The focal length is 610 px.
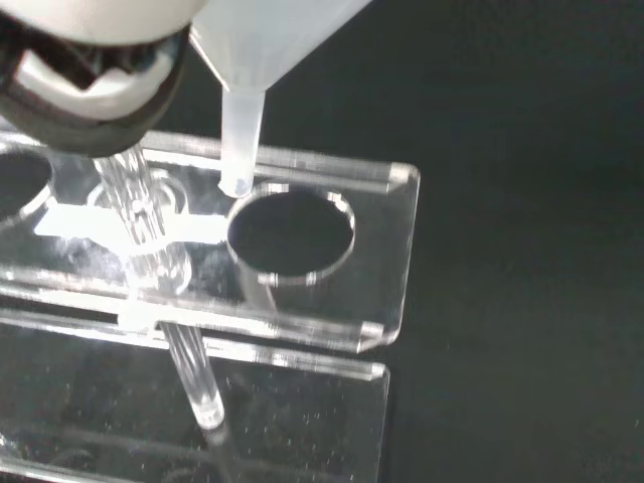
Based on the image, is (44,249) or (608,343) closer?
(44,249)

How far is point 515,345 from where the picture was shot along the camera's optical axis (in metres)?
0.391

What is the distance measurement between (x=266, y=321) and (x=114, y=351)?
227mm

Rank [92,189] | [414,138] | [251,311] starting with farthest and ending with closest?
[414,138] > [92,189] > [251,311]

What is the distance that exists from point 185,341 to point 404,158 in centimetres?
27.5

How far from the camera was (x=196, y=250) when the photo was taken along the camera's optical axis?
0.218m

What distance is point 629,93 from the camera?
0.550 metres

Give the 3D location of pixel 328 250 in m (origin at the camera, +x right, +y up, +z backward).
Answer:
(0.003, -0.005, -0.444)

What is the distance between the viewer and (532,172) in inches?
19.25

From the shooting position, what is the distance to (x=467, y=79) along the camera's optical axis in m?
0.568

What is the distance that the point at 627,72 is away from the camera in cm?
56.8

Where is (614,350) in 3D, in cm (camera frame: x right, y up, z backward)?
(18.1, -6.8, -38.7)

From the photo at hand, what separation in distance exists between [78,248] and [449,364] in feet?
0.803

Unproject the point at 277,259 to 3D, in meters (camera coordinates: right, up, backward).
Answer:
(-0.034, -0.012, -0.440)

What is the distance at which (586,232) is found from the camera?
44.9 centimetres

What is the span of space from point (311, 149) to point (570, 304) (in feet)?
0.770

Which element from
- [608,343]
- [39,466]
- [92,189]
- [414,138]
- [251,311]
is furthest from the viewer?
[414,138]

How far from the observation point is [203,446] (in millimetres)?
352

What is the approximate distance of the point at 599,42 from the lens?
1.967 ft

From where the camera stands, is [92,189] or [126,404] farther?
[126,404]

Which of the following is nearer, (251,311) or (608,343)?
(251,311)

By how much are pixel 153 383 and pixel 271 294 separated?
0.205 metres

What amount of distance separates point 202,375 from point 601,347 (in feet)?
0.808
